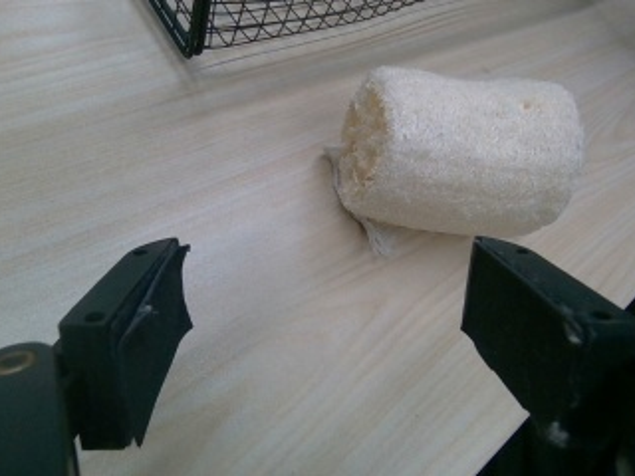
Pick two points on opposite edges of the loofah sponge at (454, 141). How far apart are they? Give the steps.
Real size ≈ 5.9 cm
Edges: (446, 77), (467, 232)
Size in the image = √((467 - 446)² + (232 - 77)²) = 156 px
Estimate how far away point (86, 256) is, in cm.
14.9
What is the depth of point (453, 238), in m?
0.202
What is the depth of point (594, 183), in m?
0.252
